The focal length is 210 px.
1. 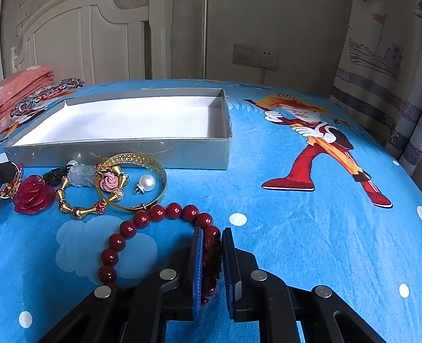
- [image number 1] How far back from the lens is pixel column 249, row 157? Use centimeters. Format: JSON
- {"value_cm": 21.2}
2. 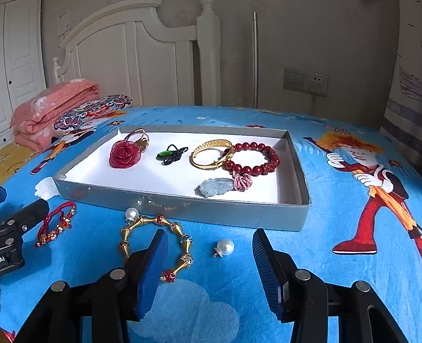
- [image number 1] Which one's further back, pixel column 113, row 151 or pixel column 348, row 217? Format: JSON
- {"value": "pixel column 113, row 151"}
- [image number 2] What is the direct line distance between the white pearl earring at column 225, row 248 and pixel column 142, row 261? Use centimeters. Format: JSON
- {"value_cm": 8.4}
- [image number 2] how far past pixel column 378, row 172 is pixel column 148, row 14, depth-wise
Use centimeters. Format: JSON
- {"value_cm": 50.2}
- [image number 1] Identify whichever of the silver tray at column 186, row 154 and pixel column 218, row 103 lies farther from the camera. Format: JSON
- {"value": "pixel column 218, row 103"}
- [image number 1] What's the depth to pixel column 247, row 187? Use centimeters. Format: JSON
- {"value_cm": 17.5}
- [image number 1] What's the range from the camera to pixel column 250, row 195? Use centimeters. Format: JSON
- {"value_cm": 16.6}
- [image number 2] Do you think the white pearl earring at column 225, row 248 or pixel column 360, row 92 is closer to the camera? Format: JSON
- {"value": "white pearl earring at column 225, row 248"}
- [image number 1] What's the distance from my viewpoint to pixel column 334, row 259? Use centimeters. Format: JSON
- {"value_cm": 11.5}
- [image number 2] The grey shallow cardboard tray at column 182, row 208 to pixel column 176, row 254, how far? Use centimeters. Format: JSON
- {"value_cm": 4.1}
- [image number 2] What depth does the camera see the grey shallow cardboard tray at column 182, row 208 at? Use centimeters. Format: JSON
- {"value_cm": 18.3}
